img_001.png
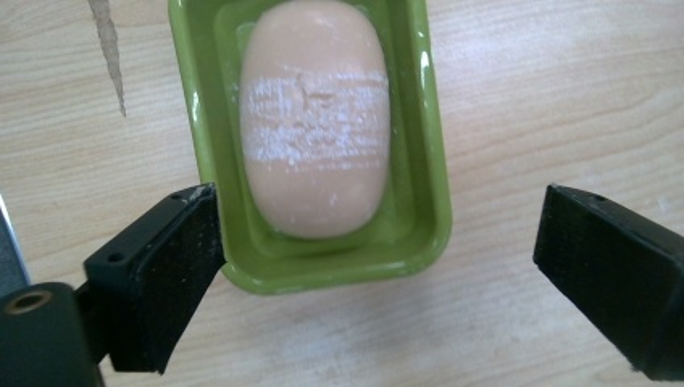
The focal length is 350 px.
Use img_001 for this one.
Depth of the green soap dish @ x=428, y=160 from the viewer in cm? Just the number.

13.4

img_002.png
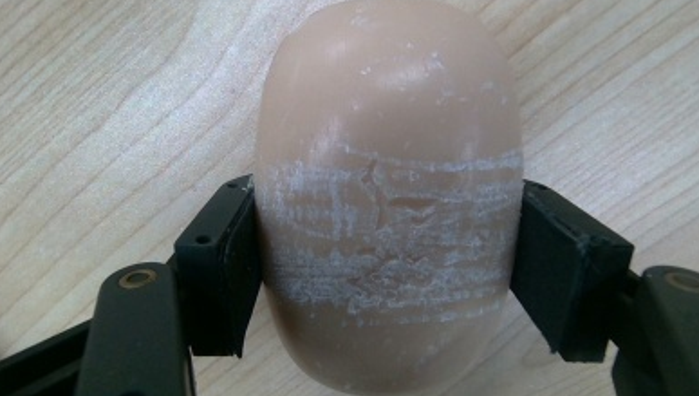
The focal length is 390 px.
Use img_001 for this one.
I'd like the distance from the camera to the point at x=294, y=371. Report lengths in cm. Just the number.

17.6

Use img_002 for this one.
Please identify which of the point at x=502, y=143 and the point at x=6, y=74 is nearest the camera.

point at x=502, y=143

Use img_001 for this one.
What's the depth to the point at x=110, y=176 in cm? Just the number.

16.9

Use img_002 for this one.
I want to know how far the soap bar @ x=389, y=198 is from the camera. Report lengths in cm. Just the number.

6.6

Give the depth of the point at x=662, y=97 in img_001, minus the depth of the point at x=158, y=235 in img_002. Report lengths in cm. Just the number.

5.5

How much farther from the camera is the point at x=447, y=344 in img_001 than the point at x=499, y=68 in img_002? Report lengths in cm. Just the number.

10.4

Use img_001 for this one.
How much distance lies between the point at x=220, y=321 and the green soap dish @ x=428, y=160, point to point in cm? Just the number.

12.7

